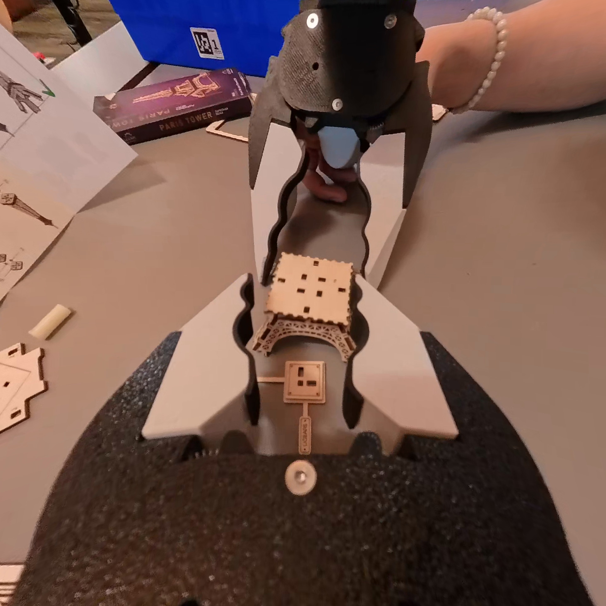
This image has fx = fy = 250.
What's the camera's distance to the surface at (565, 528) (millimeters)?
121 mm
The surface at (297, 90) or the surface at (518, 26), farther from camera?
the surface at (518, 26)
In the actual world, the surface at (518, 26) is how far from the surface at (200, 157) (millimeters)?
294 mm
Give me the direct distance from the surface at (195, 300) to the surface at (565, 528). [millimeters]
243 mm
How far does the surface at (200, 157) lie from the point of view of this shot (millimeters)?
273 mm
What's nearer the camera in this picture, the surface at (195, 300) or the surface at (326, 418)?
the surface at (326, 418)
